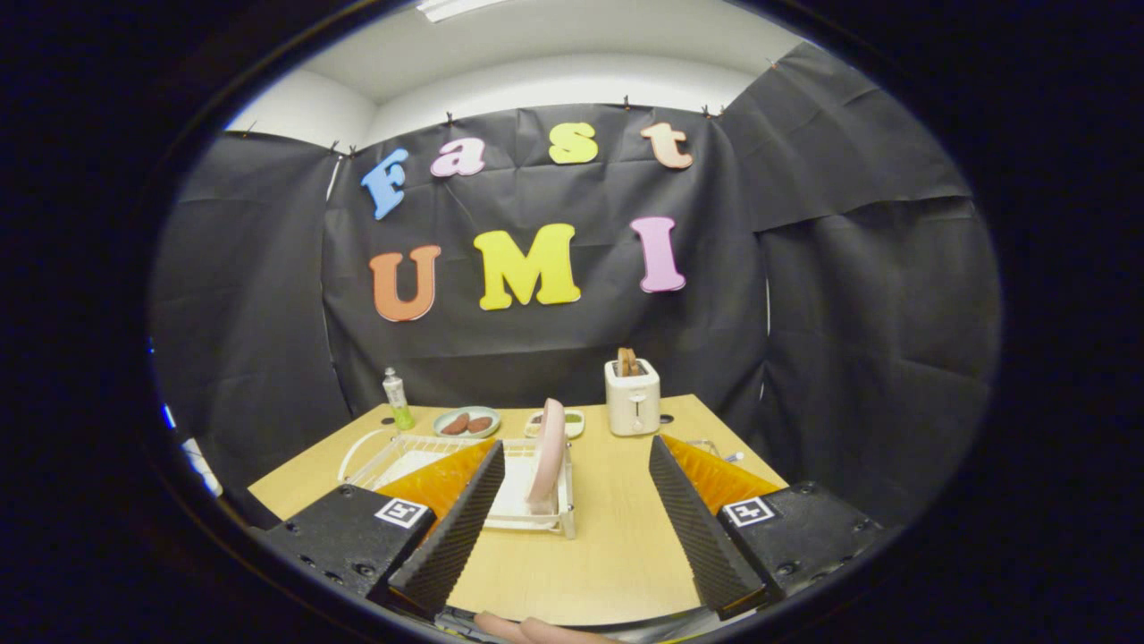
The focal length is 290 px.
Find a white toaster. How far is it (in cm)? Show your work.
Location: (633, 390)
Opposite edges: (606, 399), (659, 395)
Apparent span = √((659 − 606)² + (399 − 395)²) = 53 px
True span ≈ 12.7 cm
Depth = focal length × true span ÷ apparent span = 290 × 12.7 ÷ 53 = 69.5 cm
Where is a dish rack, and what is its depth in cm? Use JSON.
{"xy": [411, 453], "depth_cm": 55.0}
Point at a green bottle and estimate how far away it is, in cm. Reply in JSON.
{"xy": [395, 390], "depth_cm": 69.7}
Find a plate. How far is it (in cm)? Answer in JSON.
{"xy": [478, 412], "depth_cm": 83.5}
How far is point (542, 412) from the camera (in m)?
0.849
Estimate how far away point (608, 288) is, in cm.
97.4
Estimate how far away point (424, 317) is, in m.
0.954
